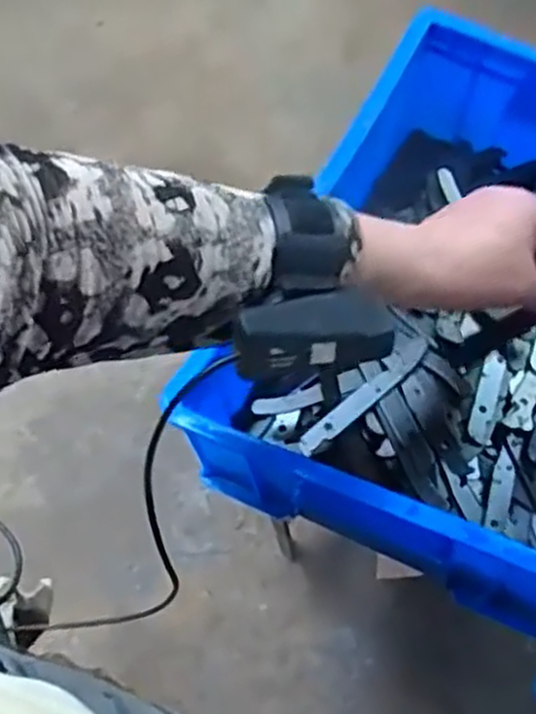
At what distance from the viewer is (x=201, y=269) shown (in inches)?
13.40

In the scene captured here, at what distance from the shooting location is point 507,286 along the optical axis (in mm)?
427

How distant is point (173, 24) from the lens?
1.915 meters

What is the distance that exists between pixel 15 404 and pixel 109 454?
0.642ft

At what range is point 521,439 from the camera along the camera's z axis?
55.1 centimetres

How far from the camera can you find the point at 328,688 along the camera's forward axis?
1128mm

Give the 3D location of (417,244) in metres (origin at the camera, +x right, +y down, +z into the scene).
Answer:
(0.077, -0.056, 0.399)

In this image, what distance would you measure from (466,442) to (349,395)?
0.089 m

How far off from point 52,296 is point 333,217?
0.140 m

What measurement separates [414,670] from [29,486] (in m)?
0.712

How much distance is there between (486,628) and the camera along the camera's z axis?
1.081 metres

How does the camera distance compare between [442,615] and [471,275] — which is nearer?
[471,275]

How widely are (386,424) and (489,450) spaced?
81 millimetres

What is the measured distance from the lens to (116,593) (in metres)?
1.218

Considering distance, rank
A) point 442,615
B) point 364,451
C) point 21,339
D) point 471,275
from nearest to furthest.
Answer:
point 21,339
point 471,275
point 364,451
point 442,615

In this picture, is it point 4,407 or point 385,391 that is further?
point 4,407

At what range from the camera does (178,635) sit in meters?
1.173

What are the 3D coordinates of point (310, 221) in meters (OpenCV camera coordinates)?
(0.020, -0.062, 0.368)

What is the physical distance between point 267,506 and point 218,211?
0.285 m

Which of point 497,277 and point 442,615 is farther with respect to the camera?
point 442,615

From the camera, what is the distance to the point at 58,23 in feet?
6.492

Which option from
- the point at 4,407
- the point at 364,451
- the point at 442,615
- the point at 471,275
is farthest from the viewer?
the point at 4,407

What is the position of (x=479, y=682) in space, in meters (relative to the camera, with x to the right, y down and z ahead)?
(0.307, 0.473, 1.071)
